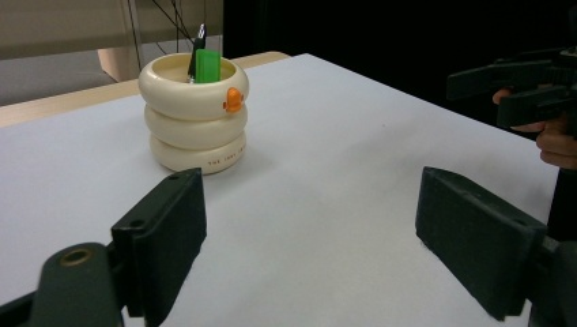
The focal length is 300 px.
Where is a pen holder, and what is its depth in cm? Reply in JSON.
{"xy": [195, 112], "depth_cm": 25.9}
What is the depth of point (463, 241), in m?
0.078
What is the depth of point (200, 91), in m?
0.252
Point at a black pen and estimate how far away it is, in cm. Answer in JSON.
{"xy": [199, 44], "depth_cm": 30.1}
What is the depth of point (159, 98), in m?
0.256
